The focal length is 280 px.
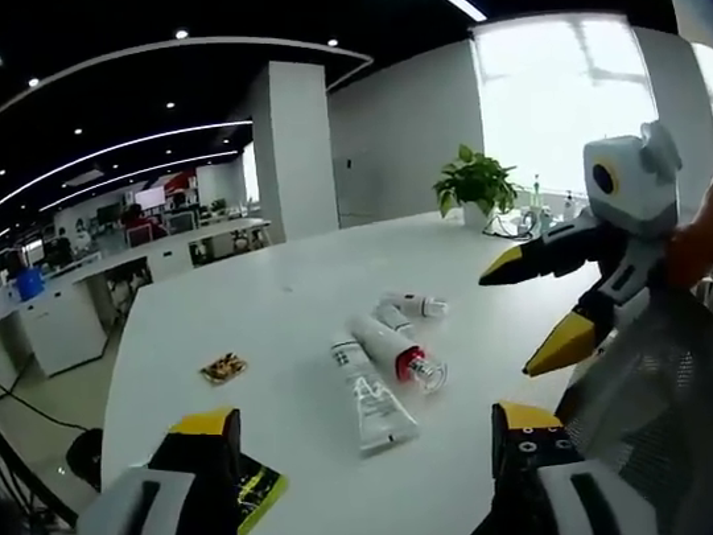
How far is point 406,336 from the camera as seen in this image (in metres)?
0.377

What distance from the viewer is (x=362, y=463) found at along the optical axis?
208 millimetres

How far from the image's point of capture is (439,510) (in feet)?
0.486

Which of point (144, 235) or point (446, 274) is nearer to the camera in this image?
point (446, 274)

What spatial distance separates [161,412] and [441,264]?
0.694m

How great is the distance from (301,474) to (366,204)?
11.692 feet

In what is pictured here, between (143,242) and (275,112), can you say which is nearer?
(275,112)

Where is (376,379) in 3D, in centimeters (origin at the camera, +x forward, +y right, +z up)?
(29.3, 2.3, -12.5)

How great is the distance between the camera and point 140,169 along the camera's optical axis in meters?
4.236

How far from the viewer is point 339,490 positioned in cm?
18.0

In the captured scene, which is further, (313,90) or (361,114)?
(361,114)

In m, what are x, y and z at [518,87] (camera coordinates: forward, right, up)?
(1.811, 1.433, 1.645)

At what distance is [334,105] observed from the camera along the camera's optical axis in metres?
3.628

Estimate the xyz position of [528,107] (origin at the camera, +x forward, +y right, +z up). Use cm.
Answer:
(180.6, 149.2, 143.0)

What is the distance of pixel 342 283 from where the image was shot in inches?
26.02

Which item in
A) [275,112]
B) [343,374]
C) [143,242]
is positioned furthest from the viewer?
[143,242]

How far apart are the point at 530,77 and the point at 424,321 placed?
2.601 meters

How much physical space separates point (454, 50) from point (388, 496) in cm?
331.0

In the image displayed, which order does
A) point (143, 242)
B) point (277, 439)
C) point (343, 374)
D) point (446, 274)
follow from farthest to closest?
point (143, 242) > point (446, 274) > point (343, 374) > point (277, 439)

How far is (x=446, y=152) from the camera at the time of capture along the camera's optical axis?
8.510ft

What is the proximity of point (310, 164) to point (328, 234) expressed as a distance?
5.915 feet

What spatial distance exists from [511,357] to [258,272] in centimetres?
73.6

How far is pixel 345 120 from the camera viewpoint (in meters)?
3.543
